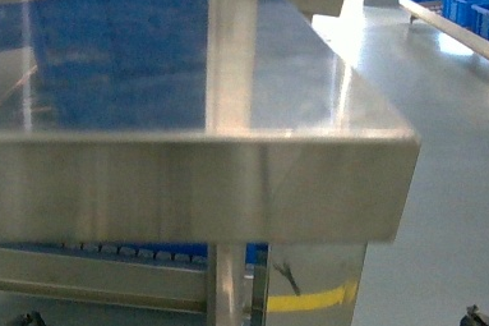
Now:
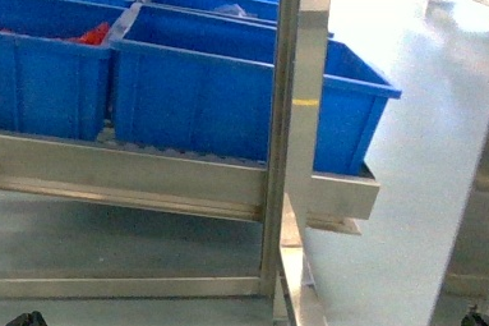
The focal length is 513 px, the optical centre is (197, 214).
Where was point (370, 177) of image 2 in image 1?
hidden
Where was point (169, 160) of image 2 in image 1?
[123, 264]
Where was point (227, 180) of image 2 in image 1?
[175, 281]
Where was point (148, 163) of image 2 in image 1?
[104, 266]
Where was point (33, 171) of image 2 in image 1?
[2, 273]
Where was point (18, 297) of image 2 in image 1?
out of view
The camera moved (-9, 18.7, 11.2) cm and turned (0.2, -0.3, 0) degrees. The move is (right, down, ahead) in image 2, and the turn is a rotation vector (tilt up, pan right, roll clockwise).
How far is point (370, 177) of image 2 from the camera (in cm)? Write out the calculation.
In image 1: hidden, so can't triangulate
Estimated depth ~ 88.9 cm
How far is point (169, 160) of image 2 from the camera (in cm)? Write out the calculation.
In image 1: (123, 264)
Lens distortion: small
Without the rotation = (123, 264) rotated by (-0.2, 0.3, 0) degrees = (126, 266)
Shift in y = 266 - 160 = 106 px
Pixels from centre = 266 - 214 = 52 px
Depth = (focal length * move down - pixels from centre * move ahead) / shift = (513 * 18.7 - 52 * 11.2) / 106 = (9593.1 - 582.4) / 106 = 9010.7 / 106 = 85.0 cm
